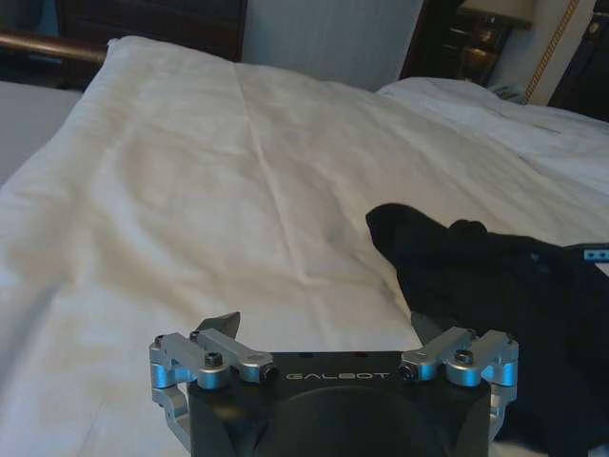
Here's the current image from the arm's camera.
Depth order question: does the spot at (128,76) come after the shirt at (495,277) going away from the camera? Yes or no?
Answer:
Yes.
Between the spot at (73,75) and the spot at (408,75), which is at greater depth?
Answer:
The spot at (408,75).
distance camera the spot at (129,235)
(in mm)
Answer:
346 millimetres.
